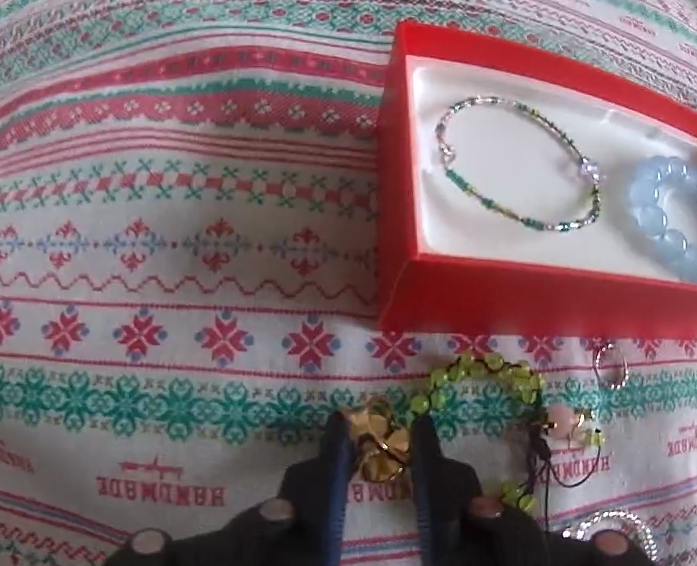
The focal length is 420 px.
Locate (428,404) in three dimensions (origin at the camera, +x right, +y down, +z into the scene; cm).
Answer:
(2.6, 4.0, 13.1)

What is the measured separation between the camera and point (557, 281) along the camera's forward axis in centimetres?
9.5

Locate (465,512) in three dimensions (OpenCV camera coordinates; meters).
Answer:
(0.023, 0.045, 0.072)

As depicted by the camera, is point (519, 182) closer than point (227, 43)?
Yes

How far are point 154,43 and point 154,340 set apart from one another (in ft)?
0.484

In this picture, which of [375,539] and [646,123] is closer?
[375,539]

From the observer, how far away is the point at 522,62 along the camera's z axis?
0.132m

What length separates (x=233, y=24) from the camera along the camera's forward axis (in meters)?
0.170

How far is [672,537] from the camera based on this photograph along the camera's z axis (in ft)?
0.370

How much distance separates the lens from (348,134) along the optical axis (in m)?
0.169

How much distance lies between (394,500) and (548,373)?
0.240 ft

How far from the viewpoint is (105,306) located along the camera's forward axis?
4.87 inches

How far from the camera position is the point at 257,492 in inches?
4.39

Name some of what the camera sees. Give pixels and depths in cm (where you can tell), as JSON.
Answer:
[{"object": "thin beaded bracelet", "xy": [522, 167]}, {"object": "small silver ring", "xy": [610, 366]}, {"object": "patterned cloth", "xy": [122, 237], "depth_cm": 13.3}, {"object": "green bead bracelet", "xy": [483, 388]}, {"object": "silver chain", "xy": [616, 526]}, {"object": "red box", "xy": [566, 300], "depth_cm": 10.7}]

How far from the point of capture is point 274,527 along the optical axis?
0.070m

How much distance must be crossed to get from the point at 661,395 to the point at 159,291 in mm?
201

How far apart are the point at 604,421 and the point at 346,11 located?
0.224 metres

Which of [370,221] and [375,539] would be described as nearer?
[375,539]
